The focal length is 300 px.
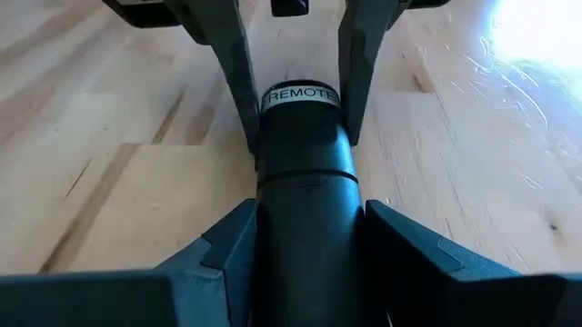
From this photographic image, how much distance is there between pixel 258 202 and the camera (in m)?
0.102

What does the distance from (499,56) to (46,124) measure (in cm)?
26.5

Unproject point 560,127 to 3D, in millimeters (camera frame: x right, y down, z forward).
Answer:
(133, -18, 144)

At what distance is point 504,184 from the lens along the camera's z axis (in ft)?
0.401

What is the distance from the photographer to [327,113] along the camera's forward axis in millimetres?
122

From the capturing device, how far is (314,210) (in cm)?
9.1

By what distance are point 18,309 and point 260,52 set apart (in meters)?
0.184

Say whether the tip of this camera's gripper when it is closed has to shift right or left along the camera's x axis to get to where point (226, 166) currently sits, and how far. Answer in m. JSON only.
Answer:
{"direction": "left", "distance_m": 0.038}

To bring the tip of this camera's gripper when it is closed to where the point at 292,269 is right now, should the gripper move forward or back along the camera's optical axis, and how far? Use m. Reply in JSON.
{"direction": "back", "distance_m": 0.028}

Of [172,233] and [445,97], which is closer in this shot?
[172,233]

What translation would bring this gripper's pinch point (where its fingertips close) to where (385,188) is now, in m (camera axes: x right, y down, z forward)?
(0.028, -0.008, 0.013)

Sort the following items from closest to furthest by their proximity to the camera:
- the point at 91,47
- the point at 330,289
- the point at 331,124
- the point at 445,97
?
the point at 330,289 < the point at 331,124 < the point at 445,97 < the point at 91,47

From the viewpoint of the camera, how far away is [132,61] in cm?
18.7

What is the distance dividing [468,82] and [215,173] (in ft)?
0.495

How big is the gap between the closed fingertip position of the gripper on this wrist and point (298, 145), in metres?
0.026

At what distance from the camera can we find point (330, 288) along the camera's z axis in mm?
78

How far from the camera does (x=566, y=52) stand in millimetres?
190

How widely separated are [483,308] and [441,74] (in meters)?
0.157

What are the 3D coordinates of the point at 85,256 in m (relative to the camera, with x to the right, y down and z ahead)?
(-0.072, 0.032, 0.102)

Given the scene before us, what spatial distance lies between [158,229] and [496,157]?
0.146 metres

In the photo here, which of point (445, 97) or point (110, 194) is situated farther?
point (445, 97)

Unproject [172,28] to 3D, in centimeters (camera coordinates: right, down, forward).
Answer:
(-8.7, -10.0, 21.5)

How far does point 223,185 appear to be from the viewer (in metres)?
0.121

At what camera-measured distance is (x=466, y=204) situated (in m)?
0.116

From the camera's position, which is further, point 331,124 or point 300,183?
point 331,124

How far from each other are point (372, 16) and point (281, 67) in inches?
2.85

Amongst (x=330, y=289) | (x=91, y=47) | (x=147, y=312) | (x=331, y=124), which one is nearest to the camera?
(x=147, y=312)
